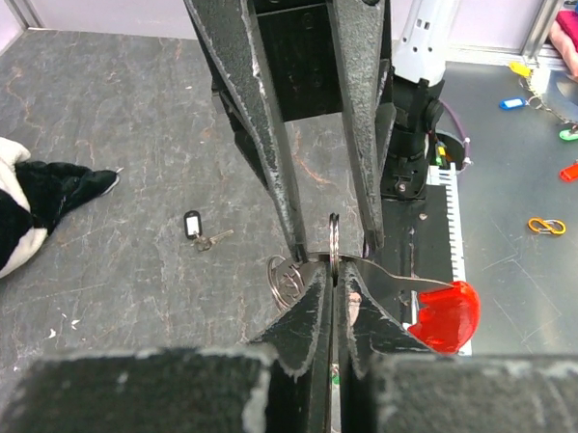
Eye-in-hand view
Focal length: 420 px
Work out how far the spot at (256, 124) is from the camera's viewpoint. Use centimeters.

~13 centimeters

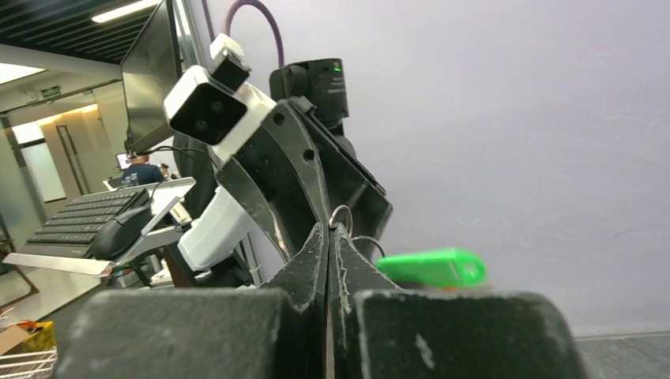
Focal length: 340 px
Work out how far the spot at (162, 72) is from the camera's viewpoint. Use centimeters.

~61 centimeters

